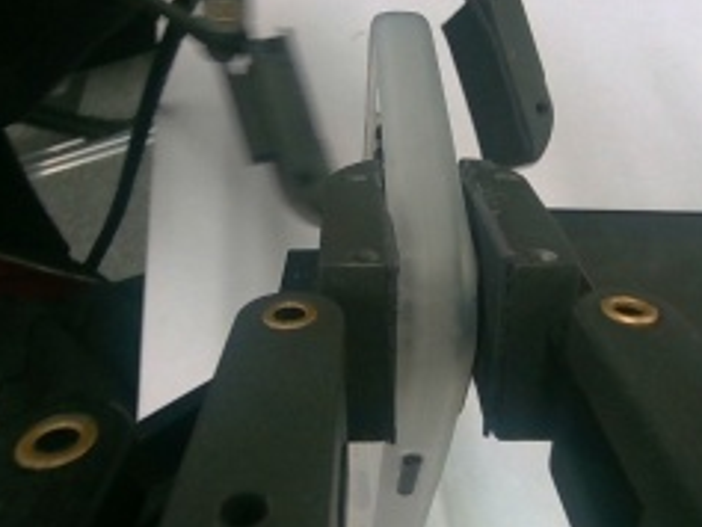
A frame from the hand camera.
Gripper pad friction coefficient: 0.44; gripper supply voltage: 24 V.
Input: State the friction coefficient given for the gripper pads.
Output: The gripper pads' friction coefficient is given as 0.44.
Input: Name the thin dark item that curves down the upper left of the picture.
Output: A black cable
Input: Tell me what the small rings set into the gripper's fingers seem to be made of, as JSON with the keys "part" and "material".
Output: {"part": "small rings", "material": "brass-coloured metal"}
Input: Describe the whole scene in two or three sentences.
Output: A dark gripper is holding a slim, translucent whitish object upright between its two padded jaws. Behind it is a white surface, with another pair of dark gripper-like fingers near the top of the view. A dark cable and a patch of grey floor are visible on the left.
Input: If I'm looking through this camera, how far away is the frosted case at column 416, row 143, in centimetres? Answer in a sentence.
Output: Measured from the camera, the frosted case at column 416, row 143 is 11 centimetres away.
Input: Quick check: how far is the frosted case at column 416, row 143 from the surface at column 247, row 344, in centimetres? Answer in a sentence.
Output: The real-world distance between the frosted case at column 416, row 143 and the surface at column 247, row 344 is approximately 5 centimetres.
